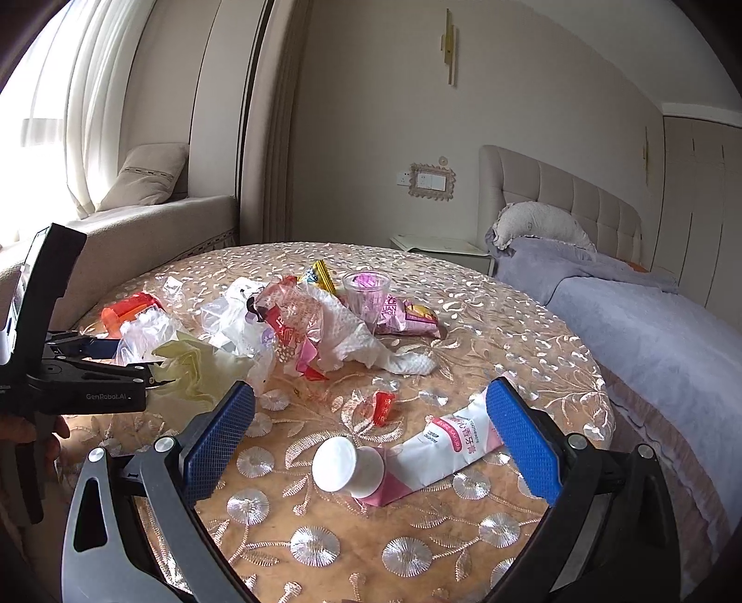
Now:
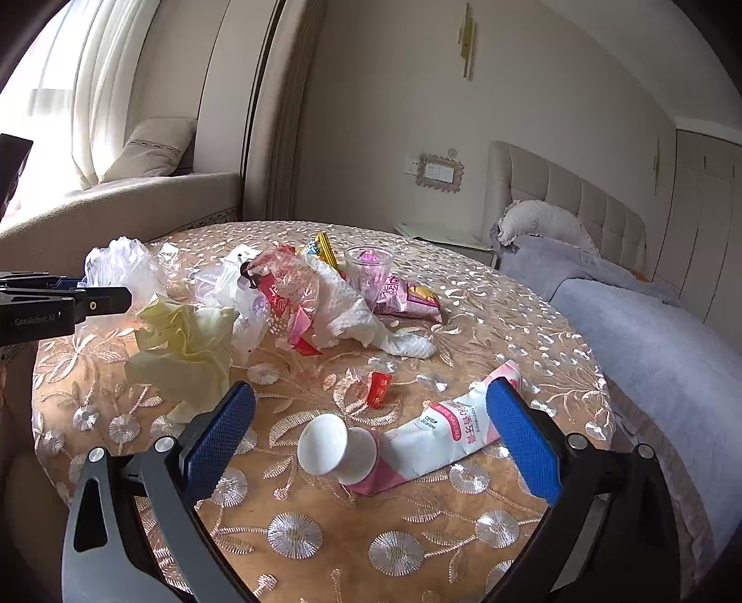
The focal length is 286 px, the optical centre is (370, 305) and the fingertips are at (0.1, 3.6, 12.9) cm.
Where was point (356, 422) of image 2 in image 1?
[364, 440]
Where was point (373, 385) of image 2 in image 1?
[378, 404]
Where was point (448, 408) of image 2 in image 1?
[448, 423]
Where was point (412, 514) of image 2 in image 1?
[420, 520]
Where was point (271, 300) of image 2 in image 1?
[279, 332]
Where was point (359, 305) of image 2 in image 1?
[361, 330]
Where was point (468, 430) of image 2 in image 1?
[468, 441]
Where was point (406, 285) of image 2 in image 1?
[403, 304]
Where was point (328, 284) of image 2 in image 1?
[330, 312]
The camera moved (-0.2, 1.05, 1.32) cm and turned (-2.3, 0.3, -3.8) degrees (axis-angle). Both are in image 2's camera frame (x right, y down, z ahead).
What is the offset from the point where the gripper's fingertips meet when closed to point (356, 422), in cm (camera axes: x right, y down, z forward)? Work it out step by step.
In image 1: (364, 440)
Lens distortion: small
With the camera's turn undone = (364, 440) rotated by (2.3, -0.3, 3.8) degrees = (354, 426)
Shift in y = 426 − 422 = 4 px, too small to triangulate
Depth ≈ 16.6 cm
Right of the camera ≈ -0.9 cm
Down from the camera ≈ 7.2 cm
From the fingertips = (right, down, depth) − fingertips = (-0.9, 7.2, 16.6) − (0.1, 3.6, 12.9) = (-1.0, 3.6, 3.7) cm
Between the fingers? no
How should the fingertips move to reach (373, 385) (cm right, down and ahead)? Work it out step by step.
In image 1: (378, 404)
Lens distortion: small
With the camera's turn undone = (378, 404) rotated by (2.3, -0.3, 3.8) degrees = (370, 392)
Shift in y = 392 − 385 = 7 px, too small to triangulate
Depth ≈ 18.9 cm
Right of the camera = (x − centre x) × depth ÷ focal length = (373 − 370) × 18.9 ÷ 286 = 0.2 cm
Down from the camera = (y − centre y) × depth ÷ focal length = (385 − 305) × 18.9 ÷ 286 = 5.3 cm
From the fingertips = (right, down, depth) − fingertips = (0.2, 5.3, 18.9) − (0.1, 3.6, 12.9) = (0.1, 1.7, 6.0) cm
Between the fingers? no
